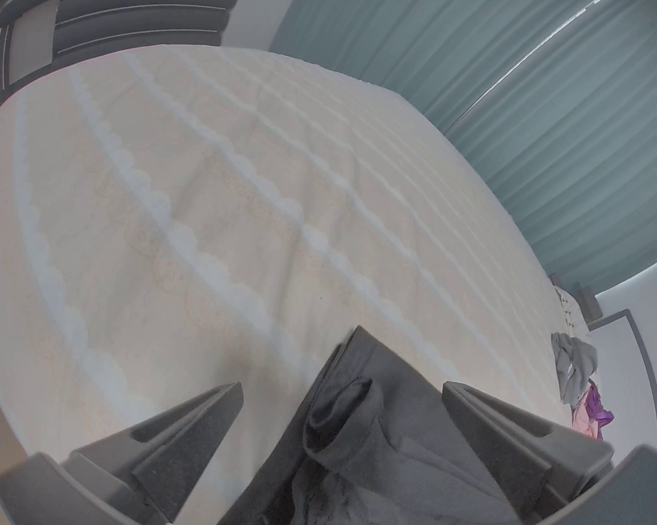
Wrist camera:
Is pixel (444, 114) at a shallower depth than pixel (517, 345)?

no

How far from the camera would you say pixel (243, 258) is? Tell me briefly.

From where the picture was taken, pixel (243, 258) is about 132 mm away.

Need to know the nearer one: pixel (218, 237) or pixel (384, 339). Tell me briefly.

Weighing pixel (218, 237) against pixel (384, 339) for camera distance, the nearer is pixel (218, 237).

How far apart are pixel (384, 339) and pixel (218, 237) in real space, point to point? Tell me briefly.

In the real scene, pixel (384, 339) and pixel (218, 237) are separated by 136 mm, point to point.

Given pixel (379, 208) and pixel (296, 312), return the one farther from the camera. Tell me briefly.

Between pixel (379, 208) and pixel (296, 312), the more distant from the lens is pixel (379, 208).

